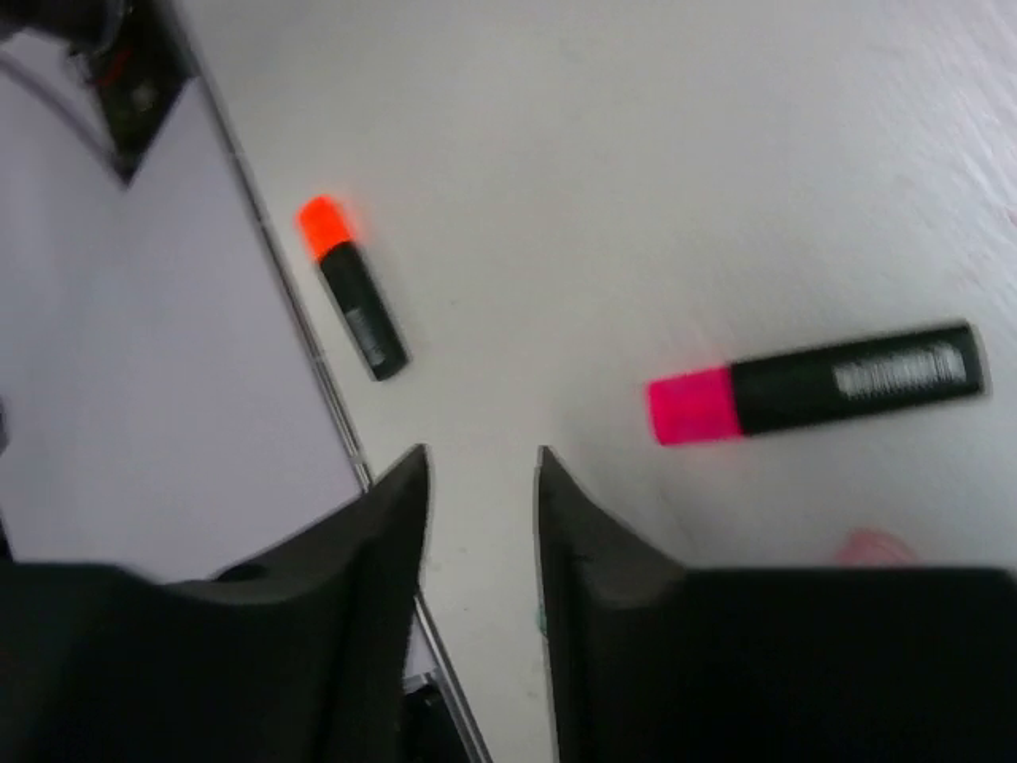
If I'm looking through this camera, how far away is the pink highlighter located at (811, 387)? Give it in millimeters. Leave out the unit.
205

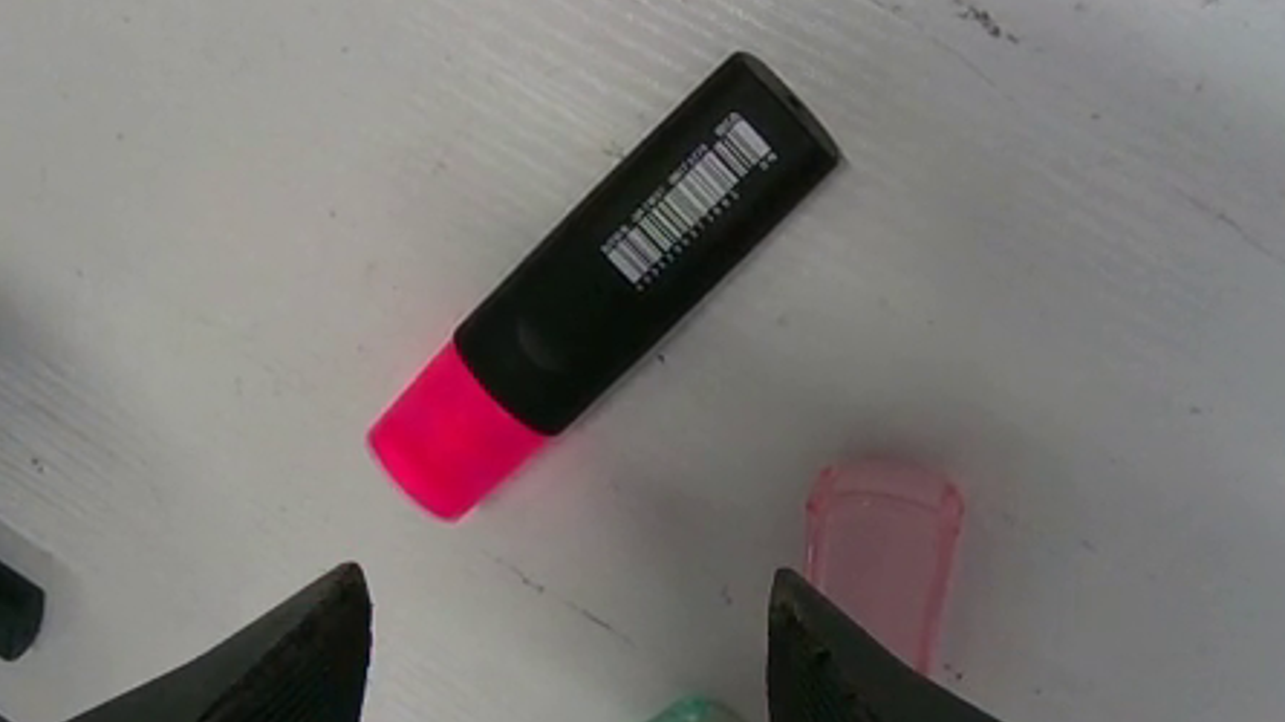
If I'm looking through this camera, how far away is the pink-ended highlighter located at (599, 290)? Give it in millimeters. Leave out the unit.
193

